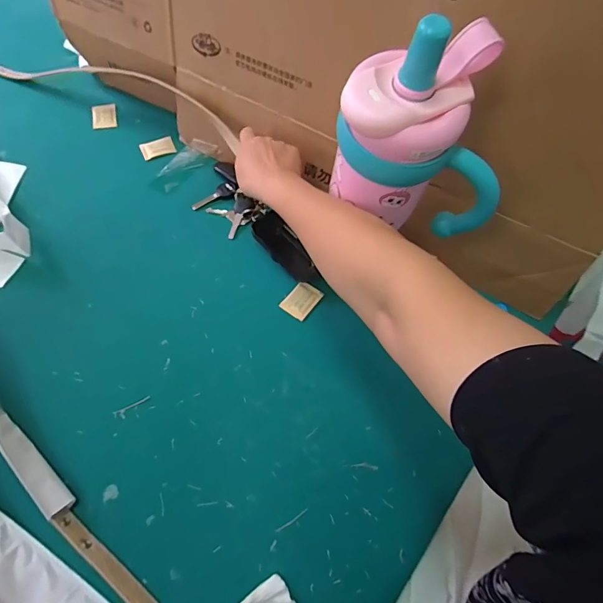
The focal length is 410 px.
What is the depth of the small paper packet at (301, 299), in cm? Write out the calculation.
Endpoints: (313, 286), (289, 315)
True size ≈ 4.6 cm
Size in the image = sqrt((313 - 289)^2 + (315 - 286)^2) = 38 px
Depth = focal length * true size / size in the image = 410 * 4.6 / 38 = 49.6 cm
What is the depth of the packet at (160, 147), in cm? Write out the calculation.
Endpoints: (141, 153), (173, 143)
True size ≈ 5.2 cm
Size in the image = sqrt((173 - 141)^2 + (153 - 143)^2) = 34 px
Depth = focal length * true size / size in the image = 410 * 5.2 / 34 = 62.7 cm
